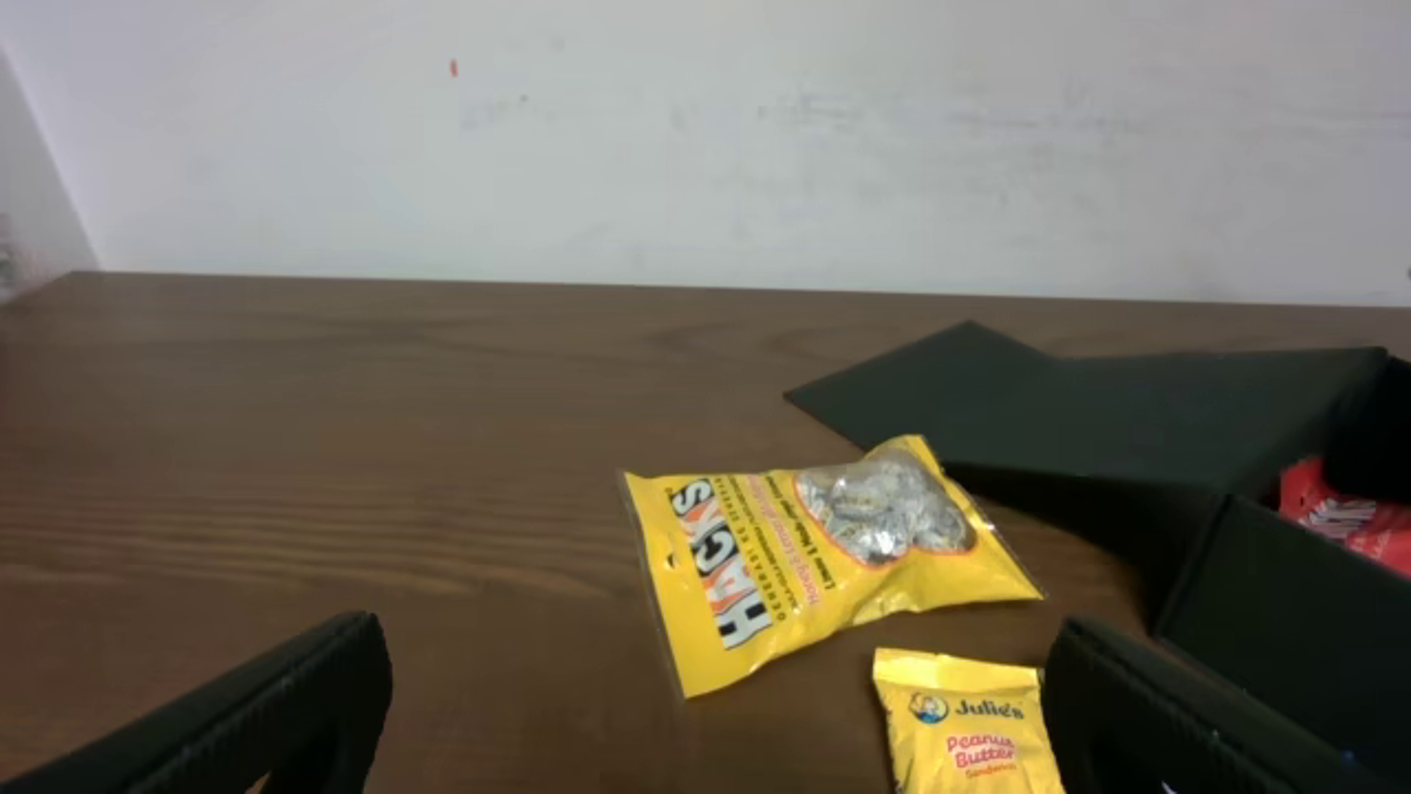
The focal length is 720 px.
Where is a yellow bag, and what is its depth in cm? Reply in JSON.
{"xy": [785, 552], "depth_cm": 30.1}
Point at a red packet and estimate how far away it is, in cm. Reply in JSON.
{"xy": [1370, 526], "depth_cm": 30.1}
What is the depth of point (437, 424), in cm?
43.3
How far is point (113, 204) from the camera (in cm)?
60.8
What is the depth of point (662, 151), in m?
0.579
